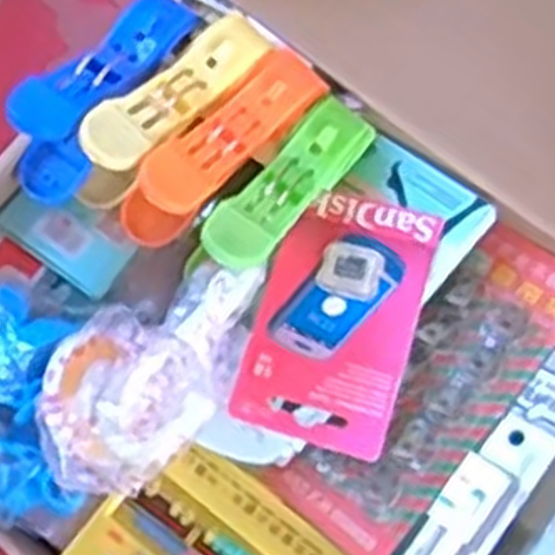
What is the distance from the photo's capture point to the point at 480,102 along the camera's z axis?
2.023 feet

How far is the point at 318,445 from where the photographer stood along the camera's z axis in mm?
539

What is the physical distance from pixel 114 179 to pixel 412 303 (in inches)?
6.36

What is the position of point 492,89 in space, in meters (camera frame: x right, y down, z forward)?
(0.119, -0.104, 0.623)

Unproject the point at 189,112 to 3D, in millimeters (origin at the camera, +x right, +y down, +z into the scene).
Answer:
(-42, -80, 542)

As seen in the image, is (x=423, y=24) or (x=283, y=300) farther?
(x=423, y=24)

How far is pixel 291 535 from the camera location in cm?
53.4

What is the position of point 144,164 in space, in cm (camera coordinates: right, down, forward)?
(-6.1, -5.2, 51.4)

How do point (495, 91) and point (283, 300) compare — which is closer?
point (283, 300)

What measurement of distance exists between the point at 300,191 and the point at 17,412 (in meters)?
0.169

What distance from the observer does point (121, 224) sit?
0.574 metres

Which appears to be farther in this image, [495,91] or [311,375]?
[495,91]

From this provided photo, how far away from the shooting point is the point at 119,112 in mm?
523

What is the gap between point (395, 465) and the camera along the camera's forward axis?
0.543 meters

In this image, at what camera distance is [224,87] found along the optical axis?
21.88 inches

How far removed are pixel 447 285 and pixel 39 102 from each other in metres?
0.221

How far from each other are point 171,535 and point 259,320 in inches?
4.32

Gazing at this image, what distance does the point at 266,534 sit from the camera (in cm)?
53.5

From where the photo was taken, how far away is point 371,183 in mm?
580

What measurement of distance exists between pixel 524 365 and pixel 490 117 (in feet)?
0.469

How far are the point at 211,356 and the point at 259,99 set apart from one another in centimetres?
13.6
